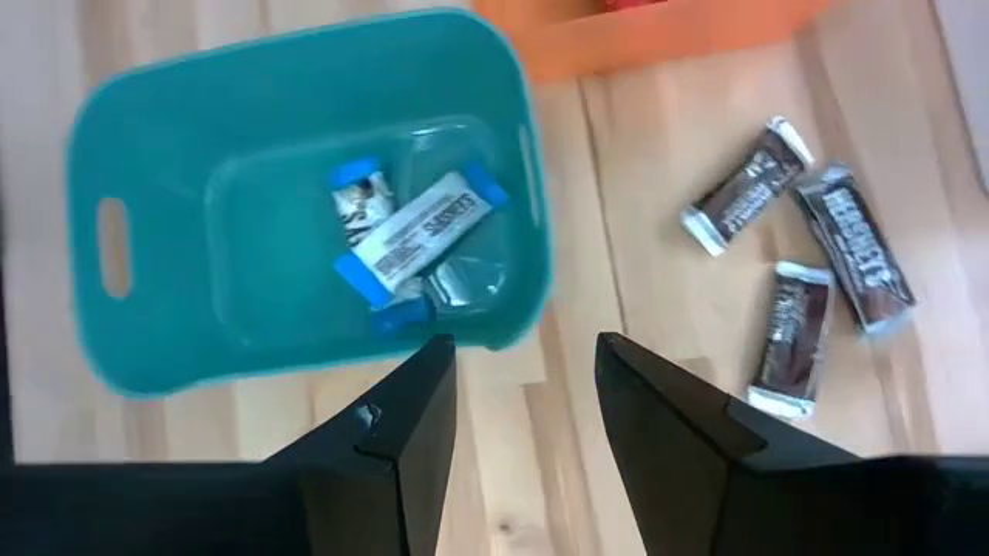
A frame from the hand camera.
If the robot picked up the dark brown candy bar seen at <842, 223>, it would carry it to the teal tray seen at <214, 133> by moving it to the left in the frame.
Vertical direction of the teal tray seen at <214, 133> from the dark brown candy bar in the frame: up
